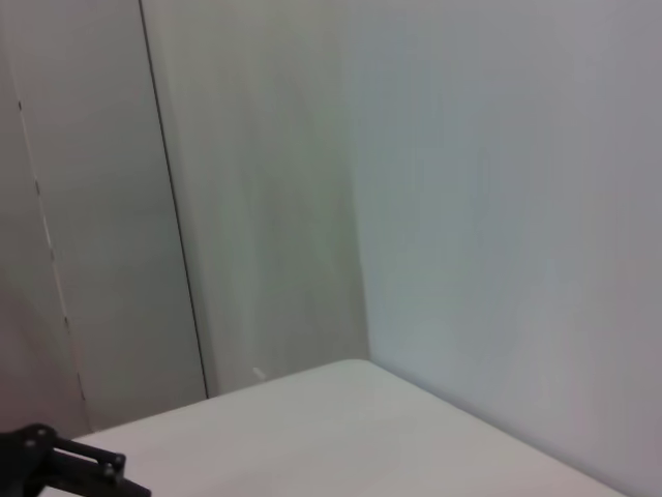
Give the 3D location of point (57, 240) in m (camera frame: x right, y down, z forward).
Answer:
(-0.638, -0.022, 1.437)

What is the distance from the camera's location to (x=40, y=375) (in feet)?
4.848

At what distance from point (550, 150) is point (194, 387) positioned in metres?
1.341

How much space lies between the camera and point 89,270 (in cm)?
147.7

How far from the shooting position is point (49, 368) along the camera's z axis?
4.860 feet

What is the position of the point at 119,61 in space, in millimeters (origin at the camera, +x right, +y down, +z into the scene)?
(-492, -425, 1423)

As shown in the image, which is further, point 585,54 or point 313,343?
point 313,343

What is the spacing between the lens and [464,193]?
59.6cm

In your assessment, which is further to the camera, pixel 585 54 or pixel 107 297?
pixel 107 297

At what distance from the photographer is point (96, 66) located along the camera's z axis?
140.9cm

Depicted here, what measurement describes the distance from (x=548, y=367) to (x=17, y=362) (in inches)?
51.11

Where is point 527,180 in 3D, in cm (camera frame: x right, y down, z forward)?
(15.7, -5.8, 52.3)

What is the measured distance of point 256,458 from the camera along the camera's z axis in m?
0.607

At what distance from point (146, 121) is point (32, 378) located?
2.143ft

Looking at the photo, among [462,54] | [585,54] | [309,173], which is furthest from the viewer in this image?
[309,173]

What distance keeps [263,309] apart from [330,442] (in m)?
0.571

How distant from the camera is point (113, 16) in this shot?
4.613 feet

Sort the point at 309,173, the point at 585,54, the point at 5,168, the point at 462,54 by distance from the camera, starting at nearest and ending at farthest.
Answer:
the point at 585,54 < the point at 462,54 < the point at 309,173 < the point at 5,168

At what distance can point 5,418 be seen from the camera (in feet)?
4.806

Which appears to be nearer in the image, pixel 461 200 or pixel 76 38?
pixel 461 200

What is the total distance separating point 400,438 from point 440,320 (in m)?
0.133

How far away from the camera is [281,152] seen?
0.956 meters

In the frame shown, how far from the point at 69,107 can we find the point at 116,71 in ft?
0.423
